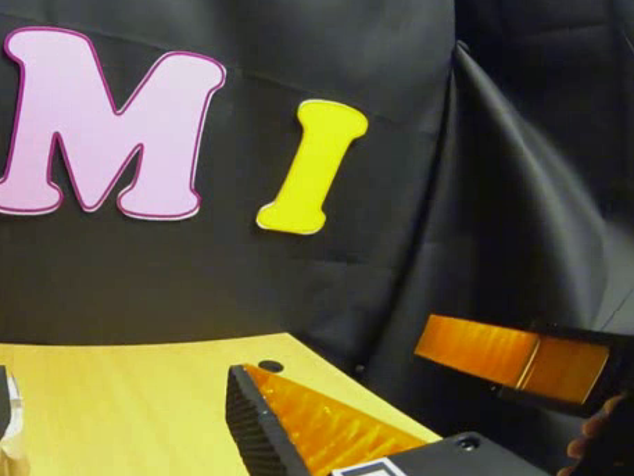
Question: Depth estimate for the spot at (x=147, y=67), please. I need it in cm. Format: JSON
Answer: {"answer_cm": 59}

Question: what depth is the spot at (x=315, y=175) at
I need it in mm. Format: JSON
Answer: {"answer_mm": 878}

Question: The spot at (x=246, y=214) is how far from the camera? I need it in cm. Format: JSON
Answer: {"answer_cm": 81}

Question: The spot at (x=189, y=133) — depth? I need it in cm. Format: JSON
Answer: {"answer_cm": 68}

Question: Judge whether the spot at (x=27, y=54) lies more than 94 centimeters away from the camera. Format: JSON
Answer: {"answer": false}

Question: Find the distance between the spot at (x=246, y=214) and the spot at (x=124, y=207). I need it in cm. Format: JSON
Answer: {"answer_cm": 24}

